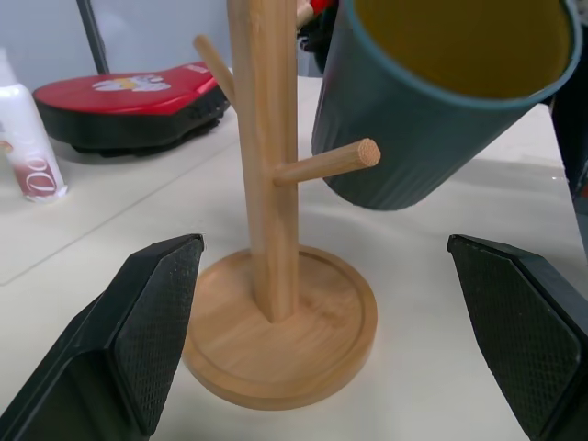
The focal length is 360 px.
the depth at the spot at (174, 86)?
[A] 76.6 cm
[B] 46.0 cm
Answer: [B] 46.0 cm
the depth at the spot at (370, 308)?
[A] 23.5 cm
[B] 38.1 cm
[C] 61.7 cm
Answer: [A] 23.5 cm
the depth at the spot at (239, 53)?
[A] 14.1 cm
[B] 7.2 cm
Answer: [A] 14.1 cm
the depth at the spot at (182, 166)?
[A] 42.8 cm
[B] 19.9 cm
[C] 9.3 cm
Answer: [A] 42.8 cm
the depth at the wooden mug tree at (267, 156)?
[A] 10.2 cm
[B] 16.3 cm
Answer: [B] 16.3 cm
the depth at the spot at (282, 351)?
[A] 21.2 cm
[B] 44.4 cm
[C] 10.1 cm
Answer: [A] 21.2 cm
